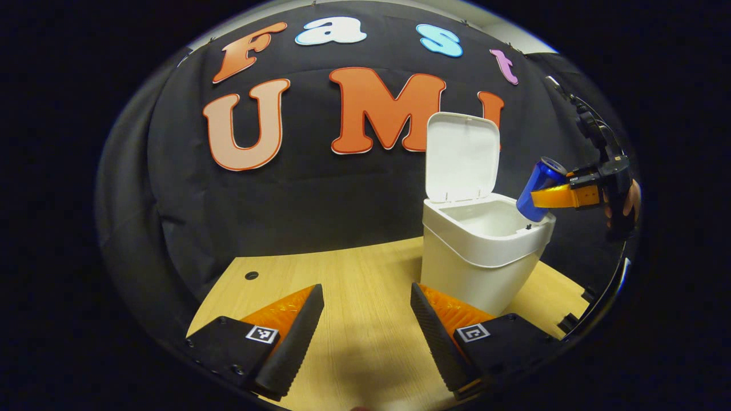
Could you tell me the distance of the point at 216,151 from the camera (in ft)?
1.278

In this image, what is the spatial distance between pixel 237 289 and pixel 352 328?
36.4cm

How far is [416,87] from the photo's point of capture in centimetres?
39.1

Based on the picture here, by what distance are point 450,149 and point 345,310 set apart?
1.413ft

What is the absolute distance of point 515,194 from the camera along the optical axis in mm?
605

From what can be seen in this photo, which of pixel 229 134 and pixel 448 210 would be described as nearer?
pixel 448 210

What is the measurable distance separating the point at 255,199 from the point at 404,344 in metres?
0.565

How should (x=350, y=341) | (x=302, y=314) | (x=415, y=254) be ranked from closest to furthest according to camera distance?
(x=302, y=314)
(x=350, y=341)
(x=415, y=254)

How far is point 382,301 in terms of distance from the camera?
37.4 cm

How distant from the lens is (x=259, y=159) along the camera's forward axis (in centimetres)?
43.0

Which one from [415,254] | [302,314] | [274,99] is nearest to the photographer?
[302,314]

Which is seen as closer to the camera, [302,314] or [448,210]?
[302,314]

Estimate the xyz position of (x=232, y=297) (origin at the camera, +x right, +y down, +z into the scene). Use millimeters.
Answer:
(-373, 281, 358)

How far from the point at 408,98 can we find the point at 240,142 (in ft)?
1.610

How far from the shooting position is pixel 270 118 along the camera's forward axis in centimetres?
38.9

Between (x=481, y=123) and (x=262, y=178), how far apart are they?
0.557m

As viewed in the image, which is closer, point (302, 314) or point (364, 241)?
point (302, 314)

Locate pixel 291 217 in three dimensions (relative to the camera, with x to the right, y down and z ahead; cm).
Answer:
(-22.1, 2.8, 52.1)

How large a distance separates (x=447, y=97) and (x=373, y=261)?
0.621m

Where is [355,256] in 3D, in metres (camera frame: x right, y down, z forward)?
(-0.030, 0.170, 0.571)

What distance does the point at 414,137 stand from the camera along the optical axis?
18.36 inches

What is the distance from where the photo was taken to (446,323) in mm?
75

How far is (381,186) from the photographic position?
52.6 centimetres
